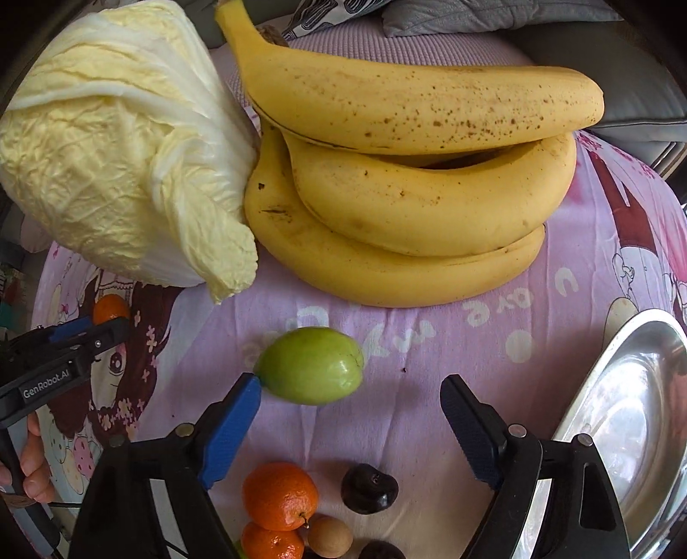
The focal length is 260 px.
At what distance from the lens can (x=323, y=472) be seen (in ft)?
0.413

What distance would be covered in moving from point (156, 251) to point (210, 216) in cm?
4.1

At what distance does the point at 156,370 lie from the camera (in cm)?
14.9

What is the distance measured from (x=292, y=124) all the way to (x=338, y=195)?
3.2 centimetres

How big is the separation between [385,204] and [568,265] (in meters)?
0.149

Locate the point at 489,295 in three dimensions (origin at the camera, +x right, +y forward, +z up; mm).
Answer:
(84, 141, 5)

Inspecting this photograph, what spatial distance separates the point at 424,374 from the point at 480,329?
41 millimetres

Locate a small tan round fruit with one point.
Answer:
(330, 536)

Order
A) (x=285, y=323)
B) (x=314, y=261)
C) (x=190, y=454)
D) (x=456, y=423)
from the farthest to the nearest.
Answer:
1. (x=285, y=323)
2. (x=314, y=261)
3. (x=456, y=423)
4. (x=190, y=454)

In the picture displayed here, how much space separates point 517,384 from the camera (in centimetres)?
12.4

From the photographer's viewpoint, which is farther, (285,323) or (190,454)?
(285,323)

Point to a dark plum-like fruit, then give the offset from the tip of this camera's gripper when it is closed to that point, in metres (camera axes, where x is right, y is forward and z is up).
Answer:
[369,488], offset (0.009, -0.022, -0.055)

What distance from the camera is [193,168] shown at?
63 millimetres

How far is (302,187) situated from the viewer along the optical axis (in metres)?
0.095

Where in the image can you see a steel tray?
(635, 431)

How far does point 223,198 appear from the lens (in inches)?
3.71

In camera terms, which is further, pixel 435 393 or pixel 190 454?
pixel 435 393

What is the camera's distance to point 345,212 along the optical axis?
0.095 meters

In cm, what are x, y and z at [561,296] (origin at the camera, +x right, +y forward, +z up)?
(14.1, 13.3, 0.4)

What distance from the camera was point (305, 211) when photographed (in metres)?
0.111
